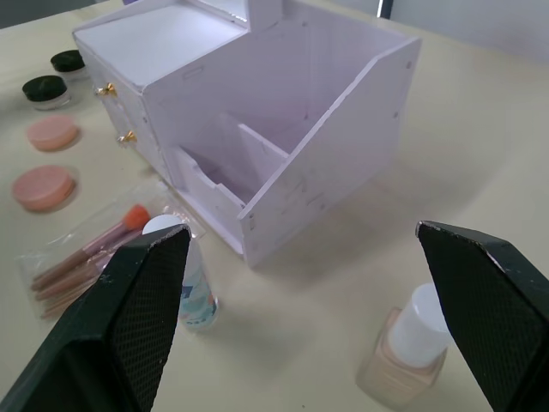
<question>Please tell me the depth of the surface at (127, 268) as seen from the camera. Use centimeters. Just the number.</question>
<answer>6.7</answer>
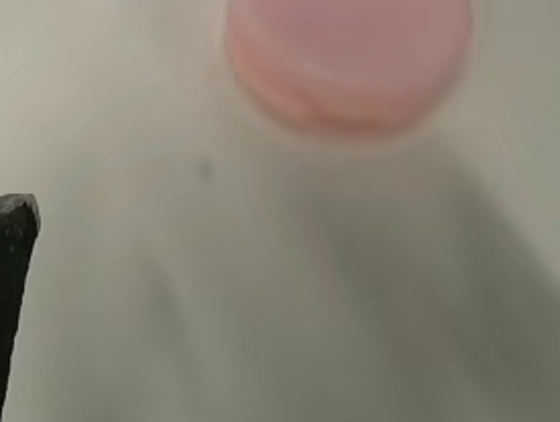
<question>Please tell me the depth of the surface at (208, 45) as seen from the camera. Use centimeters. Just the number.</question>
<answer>17.4</answer>
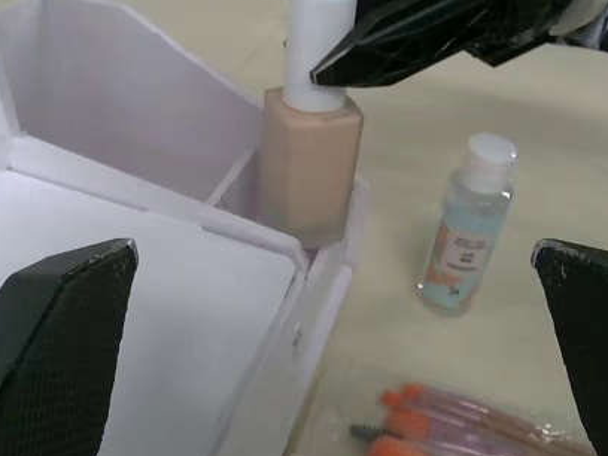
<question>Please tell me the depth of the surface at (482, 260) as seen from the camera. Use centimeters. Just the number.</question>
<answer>29.3</answer>
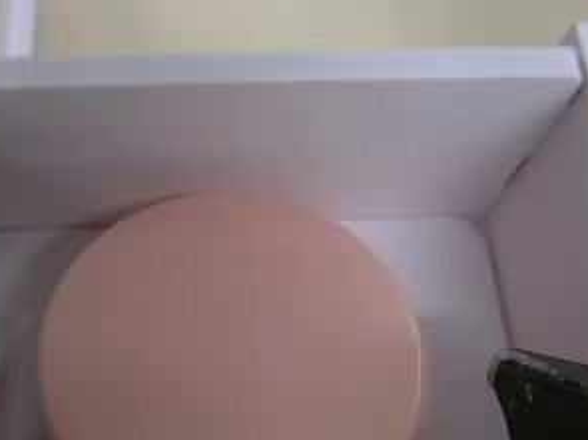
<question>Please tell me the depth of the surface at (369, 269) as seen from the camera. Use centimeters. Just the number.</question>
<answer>10.5</answer>
